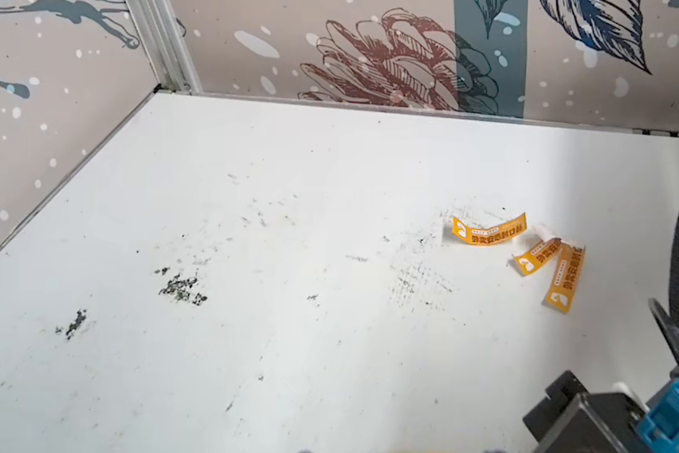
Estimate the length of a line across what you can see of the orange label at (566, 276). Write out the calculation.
Actual span ≈ 5.9 cm
Opposite edges: (556, 309), (576, 246)
Span in the image = √((576 - 556)² + (309 - 246)²) = 66 px
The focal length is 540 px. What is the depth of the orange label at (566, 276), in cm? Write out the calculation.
Distance from the camera = focal length · actual span / span in the image = 540 · 5.9 / 66 = 48.3 cm
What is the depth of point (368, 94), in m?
0.751
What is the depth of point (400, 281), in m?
0.481
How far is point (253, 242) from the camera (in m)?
0.532
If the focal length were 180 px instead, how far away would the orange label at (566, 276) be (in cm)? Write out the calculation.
Distance from the camera = focal length · actual span / span in the image = 180 · 5.9 / 66 = 16.1 cm
